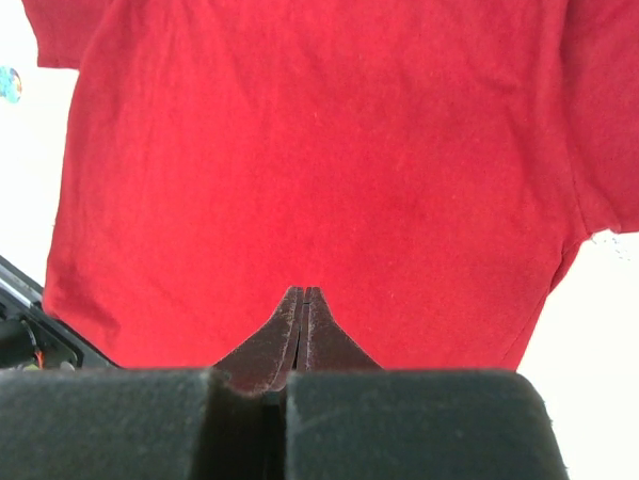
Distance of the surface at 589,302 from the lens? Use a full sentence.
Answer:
Along the camera's viewing axis, the surface at 589,302 is 27.0 centimetres out.
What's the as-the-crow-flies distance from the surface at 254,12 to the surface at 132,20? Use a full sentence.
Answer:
The vector from the surface at 254,12 to the surface at 132,20 has a length of 13.5 centimetres.
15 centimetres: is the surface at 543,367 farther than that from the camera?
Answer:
yes
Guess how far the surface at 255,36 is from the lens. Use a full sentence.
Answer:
The distance from the camera to the surface at 255,36 is 33.5 centimetres.
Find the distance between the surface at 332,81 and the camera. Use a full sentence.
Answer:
Relative to the camera, the surface at 332,81 sits at a depth of 31.5 centimetres.
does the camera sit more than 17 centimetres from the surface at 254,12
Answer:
yes
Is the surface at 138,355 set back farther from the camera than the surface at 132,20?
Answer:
yes
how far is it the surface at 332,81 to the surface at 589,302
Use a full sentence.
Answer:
The segment joining the surface at 332,81 and the surface at 589,302 has a length of 23.6 centimetres.
